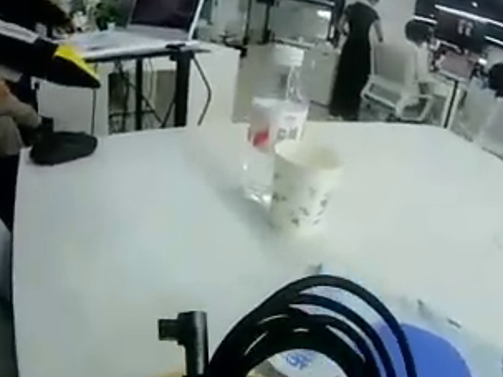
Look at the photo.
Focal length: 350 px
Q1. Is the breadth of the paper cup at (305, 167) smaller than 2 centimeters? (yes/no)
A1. no

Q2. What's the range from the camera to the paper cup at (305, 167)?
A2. Roughly 306 millimeters.

